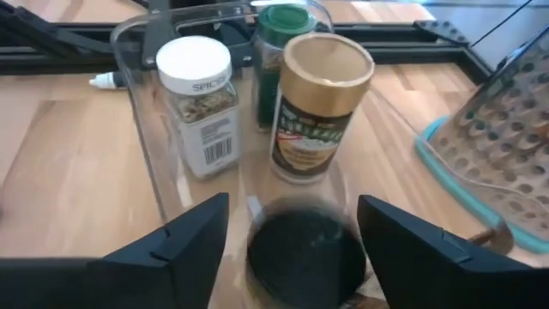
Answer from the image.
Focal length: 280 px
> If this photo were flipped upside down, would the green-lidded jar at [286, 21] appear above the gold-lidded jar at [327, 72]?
No
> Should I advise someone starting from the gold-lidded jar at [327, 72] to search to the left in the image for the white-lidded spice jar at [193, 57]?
Yes
